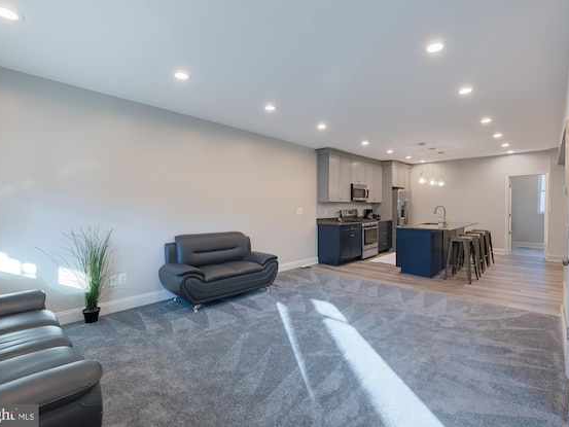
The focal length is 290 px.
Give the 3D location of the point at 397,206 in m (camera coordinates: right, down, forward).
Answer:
(3.24, -0.21, 8.13)

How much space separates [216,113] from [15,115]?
219 centimetres

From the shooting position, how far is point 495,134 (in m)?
5.23

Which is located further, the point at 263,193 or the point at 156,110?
the point at 263,193

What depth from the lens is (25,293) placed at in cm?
249

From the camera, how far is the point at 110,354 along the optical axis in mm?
2714

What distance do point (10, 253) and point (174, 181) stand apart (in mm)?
1924

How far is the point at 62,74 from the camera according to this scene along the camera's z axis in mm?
3203

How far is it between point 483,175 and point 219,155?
23.4 ft

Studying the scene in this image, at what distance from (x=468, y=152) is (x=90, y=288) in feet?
26.5

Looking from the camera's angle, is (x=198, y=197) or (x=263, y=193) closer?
(x=198, y=197)

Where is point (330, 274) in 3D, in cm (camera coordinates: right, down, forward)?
(91, 118, 563)

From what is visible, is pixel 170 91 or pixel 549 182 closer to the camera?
pixel 170 91

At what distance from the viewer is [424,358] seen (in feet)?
8.20

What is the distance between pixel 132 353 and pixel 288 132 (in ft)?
13.3

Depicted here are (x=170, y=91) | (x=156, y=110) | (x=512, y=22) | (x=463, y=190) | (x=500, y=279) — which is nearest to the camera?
(x=512, y=22)

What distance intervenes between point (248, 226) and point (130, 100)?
2629mm

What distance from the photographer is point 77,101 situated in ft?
11.6

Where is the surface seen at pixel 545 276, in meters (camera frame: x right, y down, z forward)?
(4.88, 1.17, 5.18)

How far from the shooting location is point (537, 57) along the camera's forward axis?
8.38 ft

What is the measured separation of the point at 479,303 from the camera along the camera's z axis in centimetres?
384

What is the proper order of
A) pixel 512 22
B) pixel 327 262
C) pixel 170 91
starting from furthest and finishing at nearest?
pixel 327 262 → pixel 170 91 → pixel 512 22

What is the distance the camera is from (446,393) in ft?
6.66
